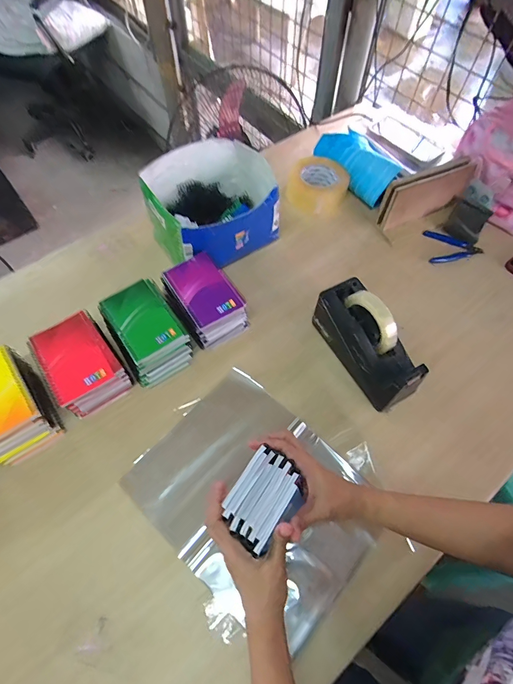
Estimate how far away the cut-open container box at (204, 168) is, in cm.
71.9
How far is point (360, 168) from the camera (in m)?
0.803
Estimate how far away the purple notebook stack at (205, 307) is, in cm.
64.0
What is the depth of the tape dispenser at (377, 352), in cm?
59.6
